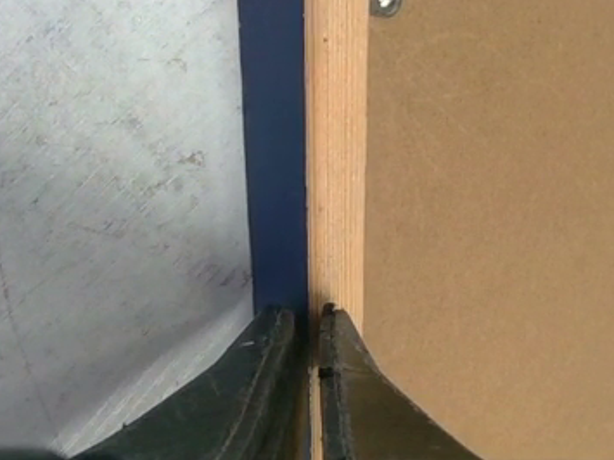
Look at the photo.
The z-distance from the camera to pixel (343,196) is 14 cm.
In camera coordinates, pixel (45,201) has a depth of 12 cm.
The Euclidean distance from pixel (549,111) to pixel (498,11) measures 4 cm.
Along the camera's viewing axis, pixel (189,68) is 13 cm out.
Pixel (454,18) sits 16 cm from the camera.
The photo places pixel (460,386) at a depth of 21 cm.
